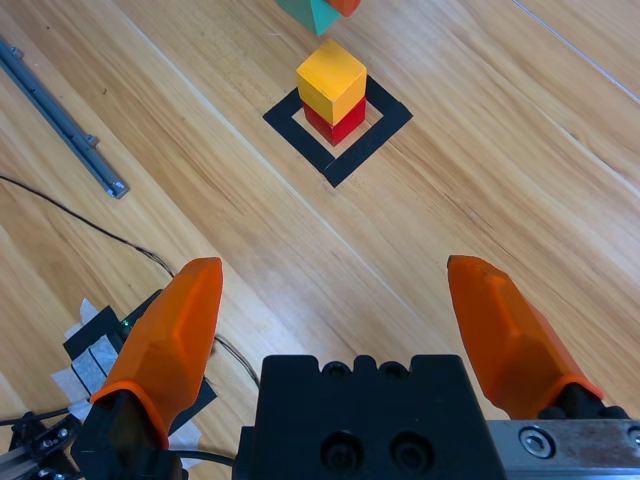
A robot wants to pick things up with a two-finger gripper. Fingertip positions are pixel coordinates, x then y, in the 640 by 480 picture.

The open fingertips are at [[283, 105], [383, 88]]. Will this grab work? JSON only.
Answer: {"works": true}

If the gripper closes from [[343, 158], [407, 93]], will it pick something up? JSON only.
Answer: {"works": false, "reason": "misses"}

